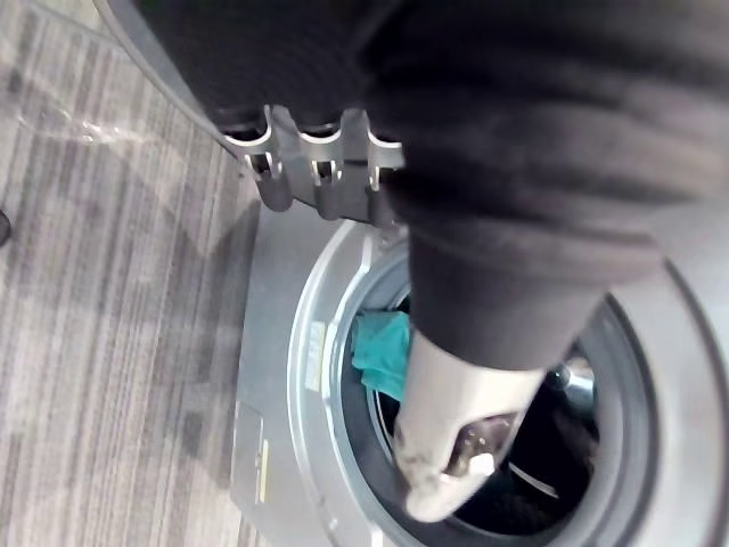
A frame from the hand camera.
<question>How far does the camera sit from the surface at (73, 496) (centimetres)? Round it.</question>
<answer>About 47 centimetres</answer>
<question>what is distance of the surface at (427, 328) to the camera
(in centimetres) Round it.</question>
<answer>About 8 centimetres</answer>
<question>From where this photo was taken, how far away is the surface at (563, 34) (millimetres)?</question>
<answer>About 42 millimetres</answer>
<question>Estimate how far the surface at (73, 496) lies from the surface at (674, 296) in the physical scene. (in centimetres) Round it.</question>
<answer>About 71 centimetres</answer>
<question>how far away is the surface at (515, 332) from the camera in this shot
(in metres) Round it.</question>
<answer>About 0.07 metres</answer>
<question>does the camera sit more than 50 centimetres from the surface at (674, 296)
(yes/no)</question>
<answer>No</answer>
